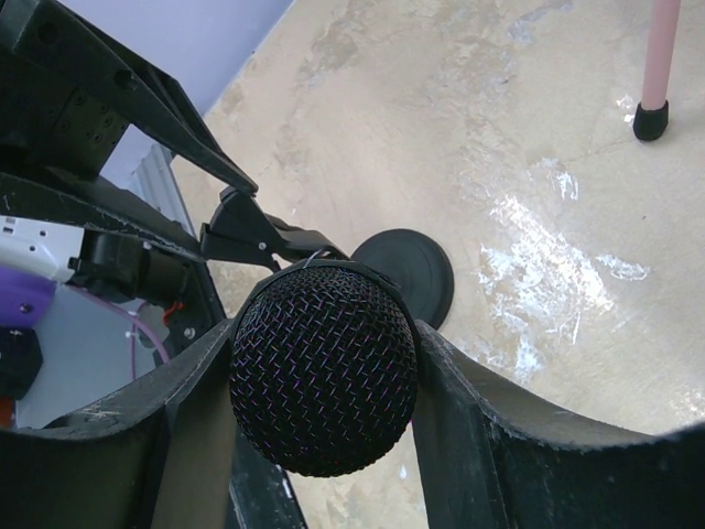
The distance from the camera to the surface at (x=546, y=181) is 376 millimetres.
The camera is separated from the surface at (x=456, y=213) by 416 millimetres.
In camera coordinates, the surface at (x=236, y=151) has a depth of 644 millimetres.
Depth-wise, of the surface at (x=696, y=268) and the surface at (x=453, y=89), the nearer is the surface at (x=696, y=268).
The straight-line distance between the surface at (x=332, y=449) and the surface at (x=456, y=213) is 339 millimetres.
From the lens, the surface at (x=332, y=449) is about 101 millimetres away.
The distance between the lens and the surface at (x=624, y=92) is 362 millimetres.
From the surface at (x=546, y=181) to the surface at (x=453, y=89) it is 139 millimetres.
